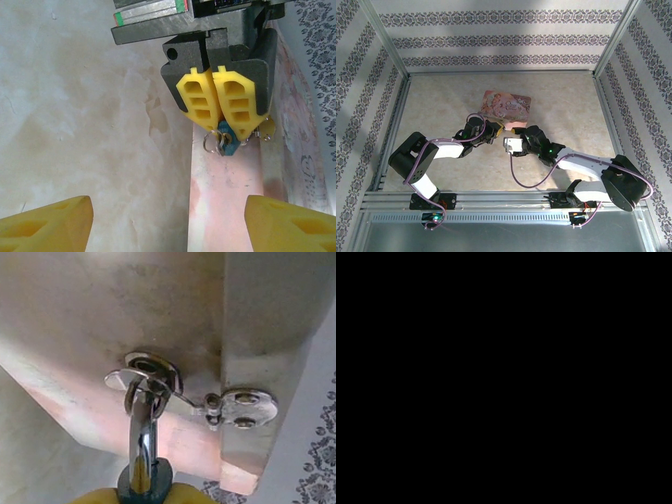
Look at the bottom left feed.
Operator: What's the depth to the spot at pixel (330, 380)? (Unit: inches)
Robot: About 27.6 inches.
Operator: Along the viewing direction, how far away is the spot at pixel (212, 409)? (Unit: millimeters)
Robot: Looks like 96 millimeters.
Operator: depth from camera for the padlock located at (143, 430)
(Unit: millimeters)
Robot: Maybe 84 millimeters.
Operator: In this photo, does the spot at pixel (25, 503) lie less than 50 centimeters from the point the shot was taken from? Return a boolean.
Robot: True
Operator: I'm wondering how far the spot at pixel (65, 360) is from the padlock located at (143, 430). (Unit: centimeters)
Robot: It comes to 3.3 centimeters.
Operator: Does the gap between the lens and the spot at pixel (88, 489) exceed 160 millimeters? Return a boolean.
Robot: True
